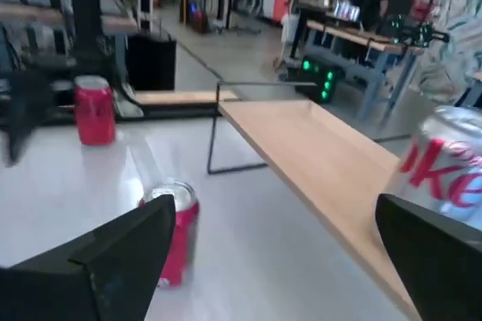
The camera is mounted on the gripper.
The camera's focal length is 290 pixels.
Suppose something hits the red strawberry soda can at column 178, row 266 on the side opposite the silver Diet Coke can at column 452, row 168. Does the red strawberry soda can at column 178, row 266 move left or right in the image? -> right
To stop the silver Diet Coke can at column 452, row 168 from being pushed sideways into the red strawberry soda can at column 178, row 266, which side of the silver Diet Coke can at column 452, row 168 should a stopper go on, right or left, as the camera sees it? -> left
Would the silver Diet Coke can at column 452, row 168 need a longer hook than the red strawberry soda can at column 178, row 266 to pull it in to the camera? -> no
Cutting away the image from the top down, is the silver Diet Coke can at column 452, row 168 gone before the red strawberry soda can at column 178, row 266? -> yes
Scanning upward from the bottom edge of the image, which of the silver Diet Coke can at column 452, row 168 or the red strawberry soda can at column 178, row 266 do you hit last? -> the silver Diet Coke can
